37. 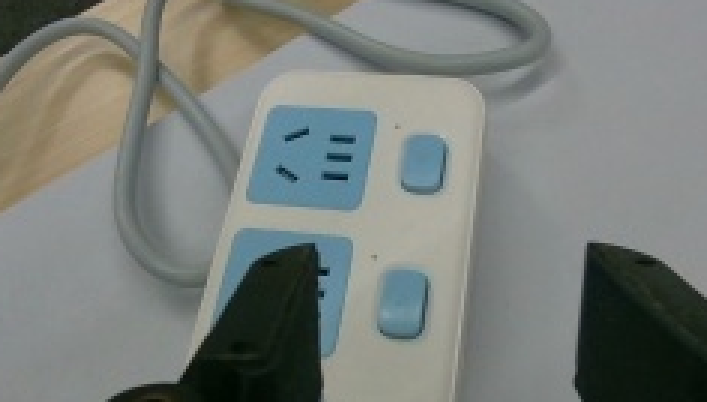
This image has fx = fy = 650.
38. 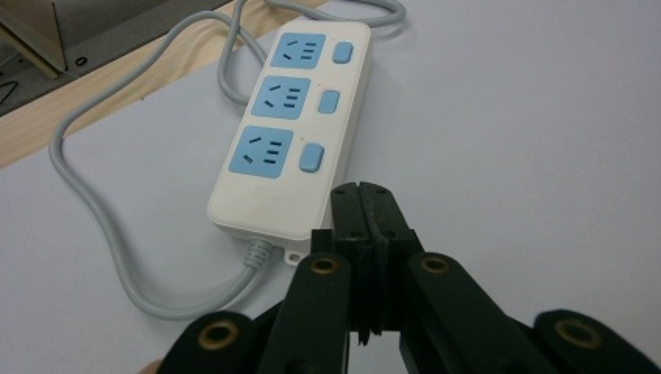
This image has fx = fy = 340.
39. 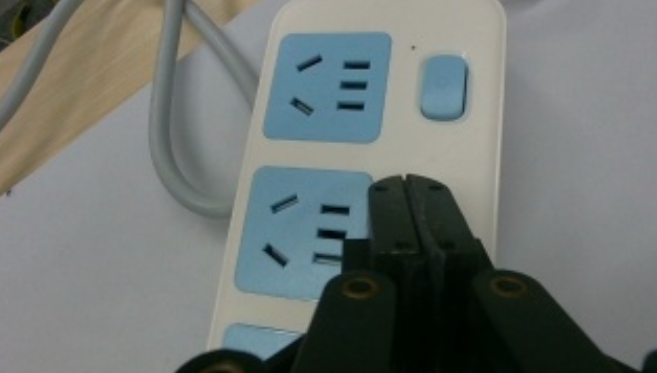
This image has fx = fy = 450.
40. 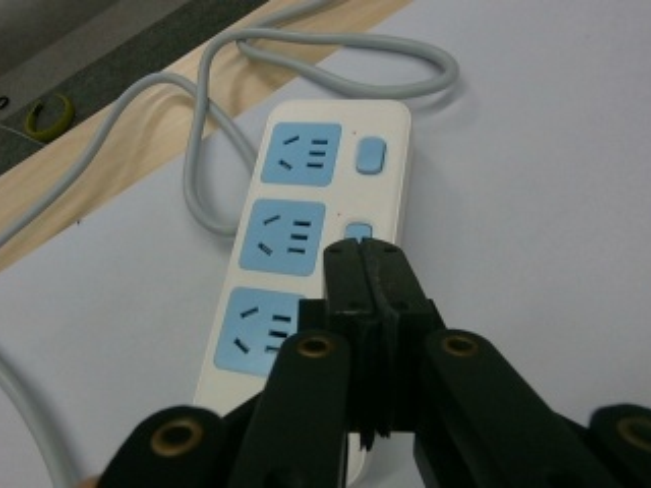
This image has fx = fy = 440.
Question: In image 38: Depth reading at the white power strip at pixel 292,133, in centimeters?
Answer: 21.0

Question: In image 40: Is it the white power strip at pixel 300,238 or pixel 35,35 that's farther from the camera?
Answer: pixel 35,35

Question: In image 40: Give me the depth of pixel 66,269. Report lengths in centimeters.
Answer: 24.6

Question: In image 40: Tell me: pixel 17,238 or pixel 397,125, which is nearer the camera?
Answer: pixel 397,125

